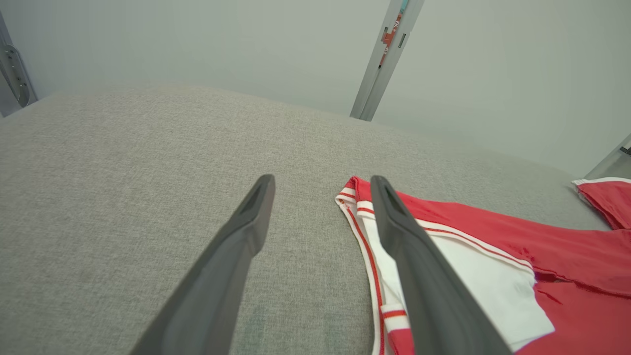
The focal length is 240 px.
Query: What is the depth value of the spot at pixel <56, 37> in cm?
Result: 60.7
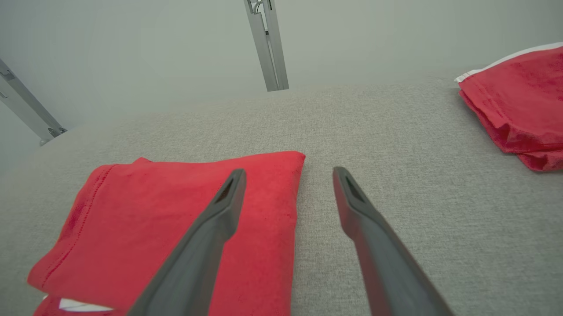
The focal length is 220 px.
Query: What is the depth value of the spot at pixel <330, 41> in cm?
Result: 61.7
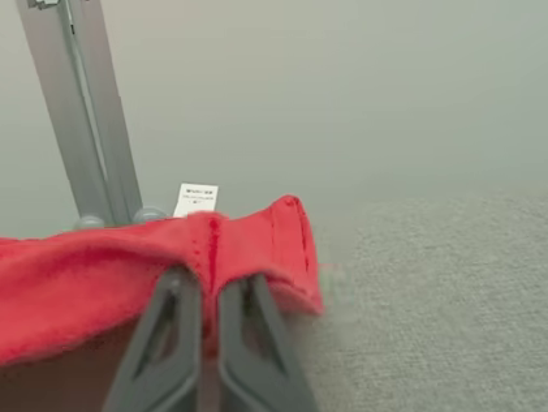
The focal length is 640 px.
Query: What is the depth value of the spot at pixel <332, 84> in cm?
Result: 66.1
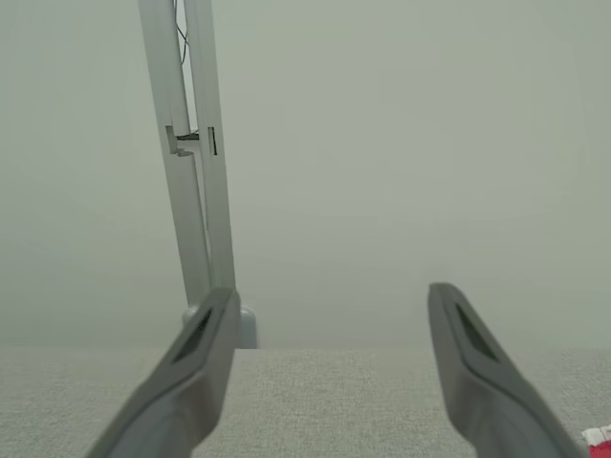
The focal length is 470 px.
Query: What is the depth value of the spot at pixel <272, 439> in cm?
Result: 29.8
